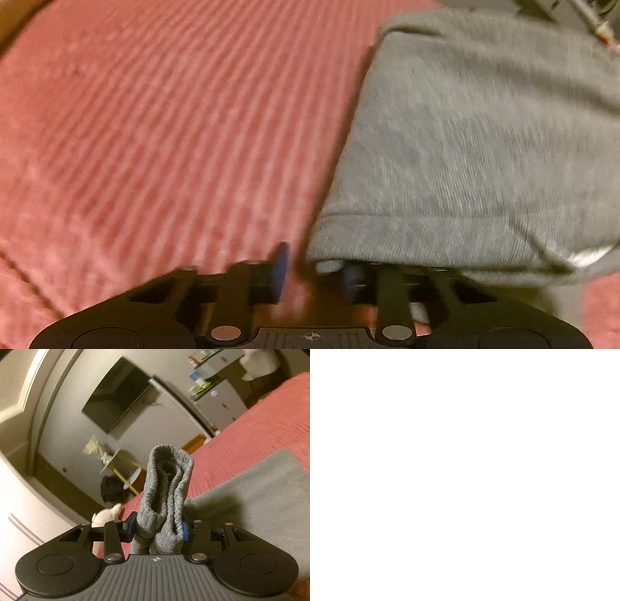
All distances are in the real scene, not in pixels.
spatial distance the spot at <108, 396> to the spot at <99, 462>: 1.14 m
dist the spot at <225, 380> to the spot at <79, 455>: 2.53 m
the spot at <108, 396> distance from viewpoint: 1.63 m
camera distance the spot at <79, 455> minus the spot at <211, 408>: 1.11 m
the spot at <99, 462>-the spot at <279, 454> closer to camera: The spot at <279, 454>
